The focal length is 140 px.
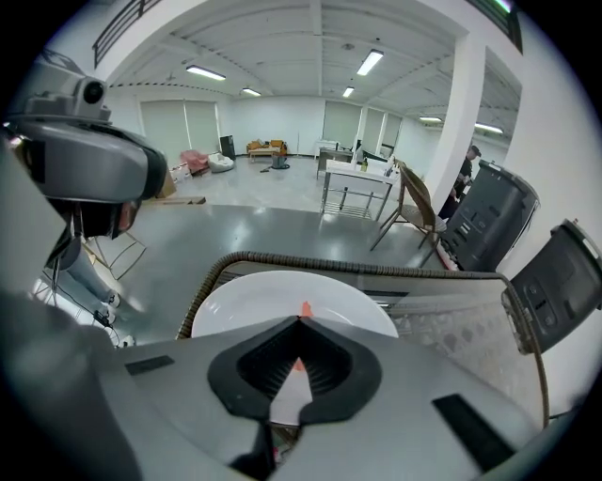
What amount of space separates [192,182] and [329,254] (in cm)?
408.2

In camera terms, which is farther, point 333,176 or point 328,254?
point 333,176

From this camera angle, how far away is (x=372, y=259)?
104.2cm

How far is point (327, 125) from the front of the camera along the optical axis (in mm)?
4342

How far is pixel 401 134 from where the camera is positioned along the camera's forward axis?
3.836m

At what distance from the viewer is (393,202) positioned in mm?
2529

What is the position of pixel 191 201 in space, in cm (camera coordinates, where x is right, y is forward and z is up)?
(-186.7, 200.8, 74.4)

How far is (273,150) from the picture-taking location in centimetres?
430.1

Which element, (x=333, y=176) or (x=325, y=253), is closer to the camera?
(x=325, y=253)

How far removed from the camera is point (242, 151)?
16.551 feet

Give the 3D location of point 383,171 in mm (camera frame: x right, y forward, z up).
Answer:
(889, 1307, 798)

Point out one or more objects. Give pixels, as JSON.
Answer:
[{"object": "table", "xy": [376, 265]}, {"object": "plate", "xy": [255, 301]}]

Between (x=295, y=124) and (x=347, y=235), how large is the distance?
213.32 inches

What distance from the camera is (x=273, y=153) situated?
4.340 metres

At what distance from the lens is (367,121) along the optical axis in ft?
13.244

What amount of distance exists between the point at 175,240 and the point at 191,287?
679 millimetres

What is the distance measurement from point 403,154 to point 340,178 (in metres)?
5.575

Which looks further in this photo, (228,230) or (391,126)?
(391,126)
